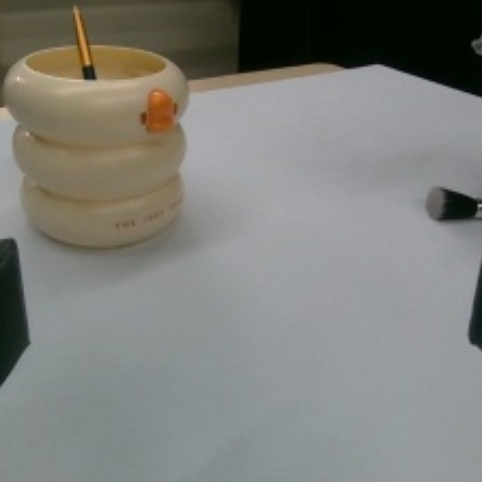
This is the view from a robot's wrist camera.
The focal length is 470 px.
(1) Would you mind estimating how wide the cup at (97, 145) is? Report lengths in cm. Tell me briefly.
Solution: Just about 9.7 cm.
